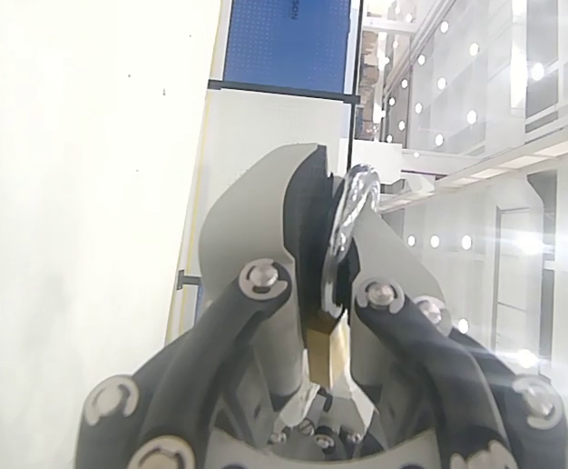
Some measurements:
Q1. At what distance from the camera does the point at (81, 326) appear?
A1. 389 millimetres

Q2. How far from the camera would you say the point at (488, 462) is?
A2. 65 millimetres

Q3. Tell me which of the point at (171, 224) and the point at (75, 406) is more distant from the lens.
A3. the point at (171, 224)

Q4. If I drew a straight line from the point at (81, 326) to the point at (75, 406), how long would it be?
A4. 74 millimetres

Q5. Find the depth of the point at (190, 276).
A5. 3230 millimetres

